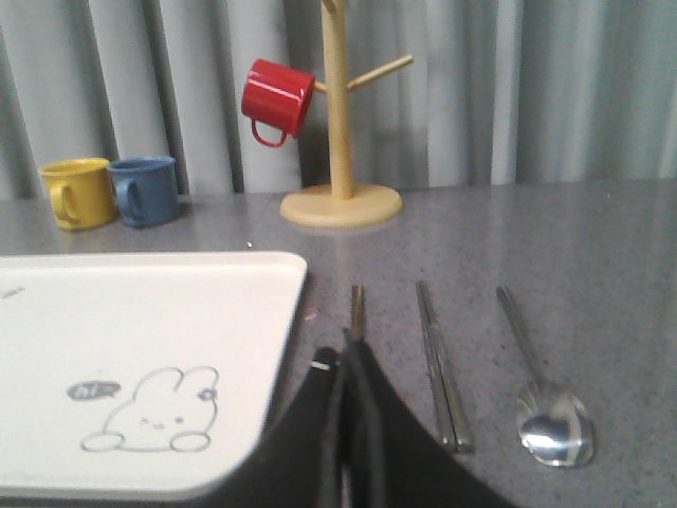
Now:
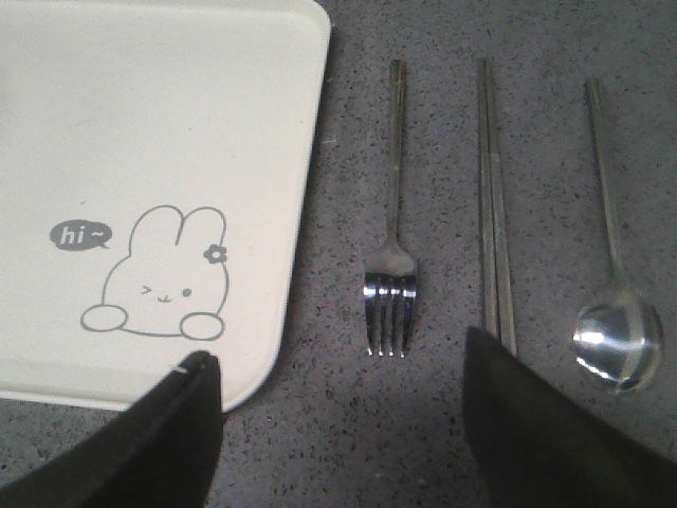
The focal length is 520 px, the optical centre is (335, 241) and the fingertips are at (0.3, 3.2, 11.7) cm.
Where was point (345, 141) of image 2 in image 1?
[318, 327]
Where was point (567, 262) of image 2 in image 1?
[504, 385]
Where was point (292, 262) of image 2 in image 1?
[271, 396]
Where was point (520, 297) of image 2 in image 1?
[469, 409]
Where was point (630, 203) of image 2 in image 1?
[546, 349]
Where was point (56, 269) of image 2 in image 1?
[67, 412]
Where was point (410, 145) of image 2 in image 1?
[369, 326]
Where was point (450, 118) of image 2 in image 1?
[398, 311]
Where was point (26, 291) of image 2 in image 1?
[38, 428]
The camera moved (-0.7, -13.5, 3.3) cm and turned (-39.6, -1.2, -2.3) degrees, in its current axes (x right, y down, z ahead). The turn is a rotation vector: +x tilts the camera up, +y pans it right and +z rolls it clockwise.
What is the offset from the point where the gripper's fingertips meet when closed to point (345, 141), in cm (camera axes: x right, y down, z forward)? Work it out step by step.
In image 1: (318, 327)
Lens distortion: small
Corrected for the turn = (318, 327) rotated by (39.6, 1.2, 2.3) degrees = (332, -62)
Disparity in y = -62 - 141 = -203 px
Pixels from centre = -62 - 241 = -303 px
Depth = (focal length · move down - pixels from centre · move ahead) / disparity = (520 · (-13.5) - (-303) · 3.3) / (-203) = (-7020 - (-999.9)) / (-203) = -6020.1 / (-203) = 29.7 cm
Right of the camera = (x - centre x) · depth / focal length = (345 - 335) · 29.7 / 520 = 0.6 cm
Down from the camera = (y - centre y) · depth / focal length = (141 - 241) · 29.7 / 520 = -5.7 cm
Offset = (right, down, depth) - fingertips = (0.6, -5.7, 29.7) - (0.3, 3.2, 11.7) = (0.3, -8.9, 18.0) cm
Between the fingers? no
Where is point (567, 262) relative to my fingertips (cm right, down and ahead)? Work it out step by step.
In image 1: (504, 385)
Lens distortion: small
Corrected for the turn = (504, 385) rotated by (39.6, 1.2, 2.3) degrees = (527, 16)
Disparity in y = 16 - 262 = -246 px
Pixels from centre = 16 - 241 = -225 px
Depth = (focal length · move down - pixels from centre · move ahead) / disparity = (520 · (-13.5) - (-225) · 3.3) / (-246) = (-7020 - (-742.5)) / (-246) = -6277.5 / (-246) = 25.5 cm
Right of the camera = (x - centre x) · depth / focal length = (567 - 335) · 25.5 / 520 = 11.4 cm
Down from the camera = (y - centre y) · depth / focal length = (262 - 241) · 25.5 / 520 = 1.0 cm
Offset = (right, down, depth) - fingertips = (11.4, 1.0, 25.5) - (0.3, 3.2, 11.7) = (11.1, -2.2, 13.8) cm
Between the fingers? no
